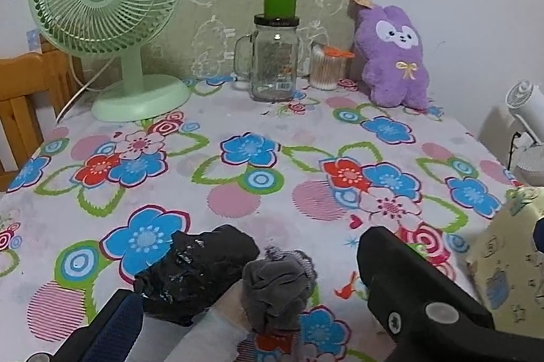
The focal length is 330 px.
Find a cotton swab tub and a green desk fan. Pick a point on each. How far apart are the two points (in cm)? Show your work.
Cotton swab tub: at (328, 71), depth ≈ 56.2 cm
Green desk fan: at (108, 7), depth ≈ 31.2 cm
Gap in the image plane ≈ 29.6 cm
Depth gap = 56.2 - 31.2 = 25.0 cm
Total distance = sqrt(gap in the image plane^2 + depth gap^2) = sqrt(29.6^2 + 25.0^2) = 38.7 cm
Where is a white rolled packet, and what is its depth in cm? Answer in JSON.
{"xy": [205, 354], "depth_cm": 17.9}
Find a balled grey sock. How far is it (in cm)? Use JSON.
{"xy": [280, 290], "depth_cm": 19.5}
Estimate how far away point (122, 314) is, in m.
0.094
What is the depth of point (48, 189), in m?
0.318
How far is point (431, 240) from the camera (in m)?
0.293
